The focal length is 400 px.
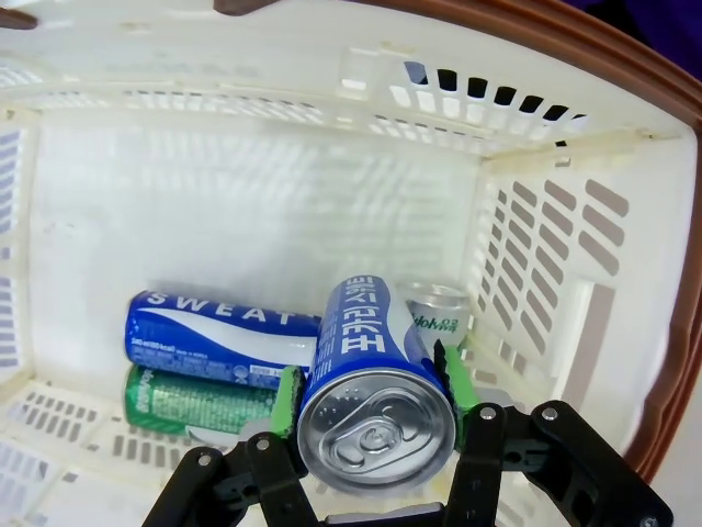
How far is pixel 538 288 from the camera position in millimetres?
188

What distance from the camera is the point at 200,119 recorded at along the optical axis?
0.25 meters

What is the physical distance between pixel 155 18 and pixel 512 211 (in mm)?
210

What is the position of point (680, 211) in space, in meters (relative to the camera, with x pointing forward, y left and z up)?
(0.094, -0.105, 0.019)

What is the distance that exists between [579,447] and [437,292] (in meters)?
0.18

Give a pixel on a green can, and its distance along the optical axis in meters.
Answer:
(192, 402), 0.244 meters

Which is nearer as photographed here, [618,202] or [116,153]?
[618,202]

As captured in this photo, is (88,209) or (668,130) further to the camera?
(88,209)

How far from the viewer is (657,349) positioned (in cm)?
9.9

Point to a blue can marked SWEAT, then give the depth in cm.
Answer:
[213, 327], 23.4 cm

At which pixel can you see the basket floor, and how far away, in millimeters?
[273,209], 269 millimeters

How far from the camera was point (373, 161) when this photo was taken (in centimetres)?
26.8

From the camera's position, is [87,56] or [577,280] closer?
[87,56]

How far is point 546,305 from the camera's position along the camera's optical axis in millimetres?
177

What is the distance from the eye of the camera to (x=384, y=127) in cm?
23.3

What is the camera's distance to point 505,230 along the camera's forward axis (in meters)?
0.23

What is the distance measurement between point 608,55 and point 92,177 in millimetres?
318

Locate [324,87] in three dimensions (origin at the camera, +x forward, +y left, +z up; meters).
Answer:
(0.160, 0.012, 0.079)

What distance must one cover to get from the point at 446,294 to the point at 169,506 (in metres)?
0.21

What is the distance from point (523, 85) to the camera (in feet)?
0.36
